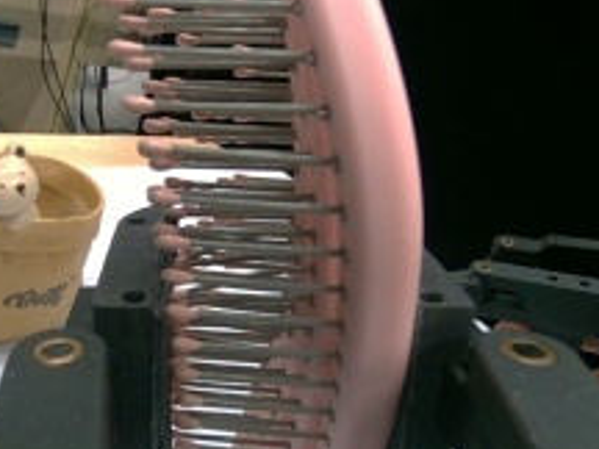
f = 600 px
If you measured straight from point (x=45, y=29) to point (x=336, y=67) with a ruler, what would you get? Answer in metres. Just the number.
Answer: 1.653
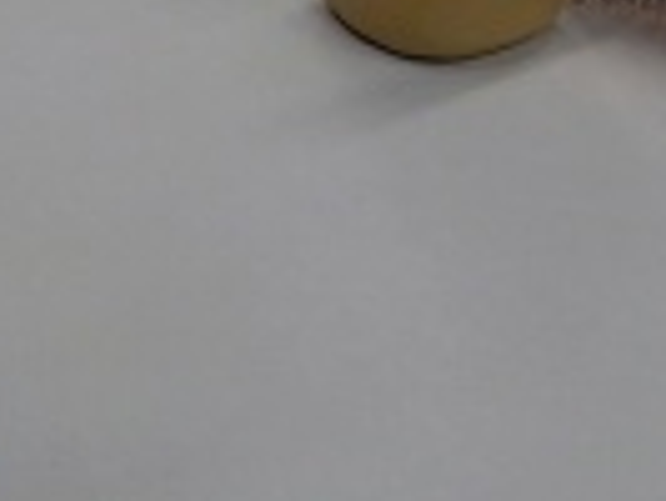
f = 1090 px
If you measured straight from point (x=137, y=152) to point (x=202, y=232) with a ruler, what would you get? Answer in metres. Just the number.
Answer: 0.039
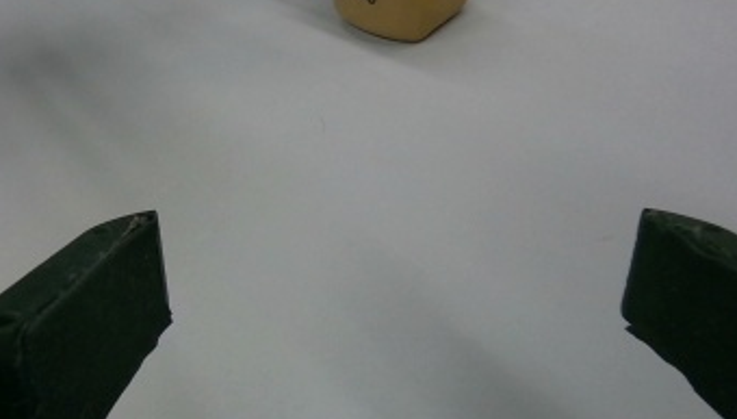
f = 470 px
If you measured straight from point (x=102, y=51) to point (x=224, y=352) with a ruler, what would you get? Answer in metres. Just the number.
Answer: 0.270
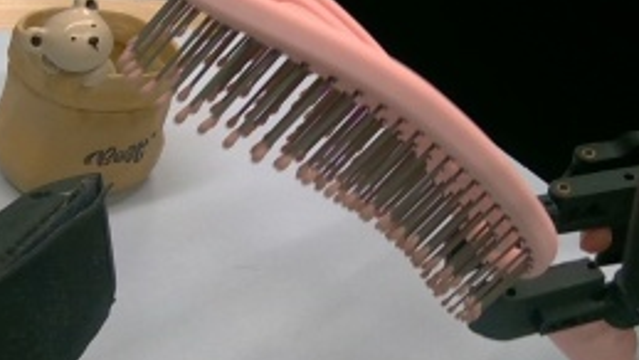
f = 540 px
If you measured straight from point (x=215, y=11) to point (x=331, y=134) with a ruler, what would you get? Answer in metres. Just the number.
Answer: 0.034
